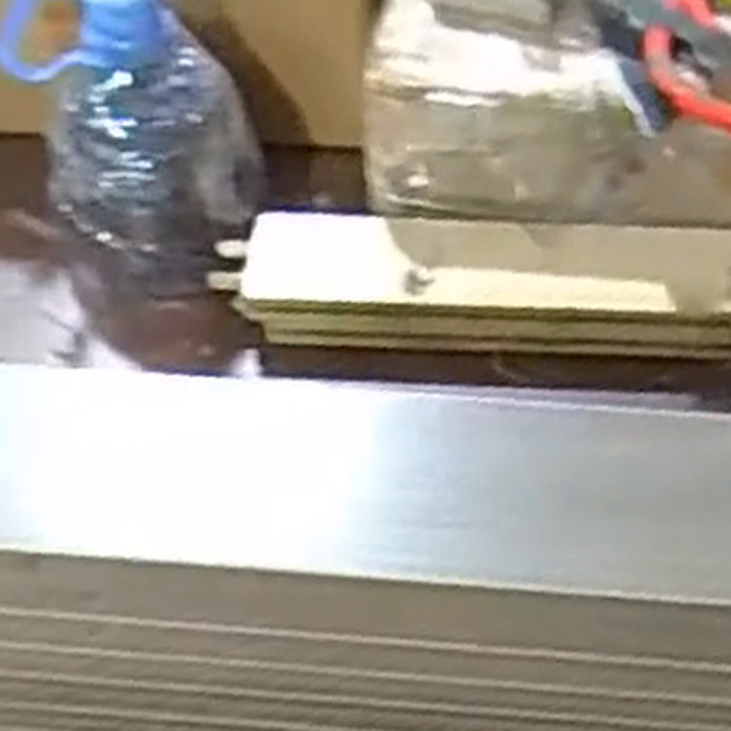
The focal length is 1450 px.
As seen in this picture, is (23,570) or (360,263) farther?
(360,263)

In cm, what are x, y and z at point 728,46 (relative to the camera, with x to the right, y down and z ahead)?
(15.9, -14.0, 63.4)

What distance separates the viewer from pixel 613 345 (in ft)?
2.186

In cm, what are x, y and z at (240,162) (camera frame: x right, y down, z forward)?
(-5.7, -9.4, 68.6)

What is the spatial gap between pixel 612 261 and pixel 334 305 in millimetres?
130

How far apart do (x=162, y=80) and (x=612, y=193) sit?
0.211 meters

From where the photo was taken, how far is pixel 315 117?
738 millimetres

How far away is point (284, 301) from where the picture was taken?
2.196ft

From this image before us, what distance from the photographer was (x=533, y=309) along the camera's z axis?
662 mm

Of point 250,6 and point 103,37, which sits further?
point 250,6

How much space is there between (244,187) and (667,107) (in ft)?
0.654

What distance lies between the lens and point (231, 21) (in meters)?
0.711

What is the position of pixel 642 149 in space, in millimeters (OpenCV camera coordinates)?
(126, -98, 658)

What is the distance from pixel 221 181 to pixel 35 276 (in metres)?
0.106

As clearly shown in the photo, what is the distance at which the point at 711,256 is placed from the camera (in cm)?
65.9

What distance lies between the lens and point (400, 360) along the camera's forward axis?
67.8 cm

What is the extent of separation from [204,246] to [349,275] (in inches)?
2.95

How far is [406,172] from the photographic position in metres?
0.676

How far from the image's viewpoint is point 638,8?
669 millimetres

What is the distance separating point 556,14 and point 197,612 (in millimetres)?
395

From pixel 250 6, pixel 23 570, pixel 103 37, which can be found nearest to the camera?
pixel 23 570

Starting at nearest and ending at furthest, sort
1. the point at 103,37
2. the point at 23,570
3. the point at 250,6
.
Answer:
the point at 23,570, the point at 103,37, the point at 250,6
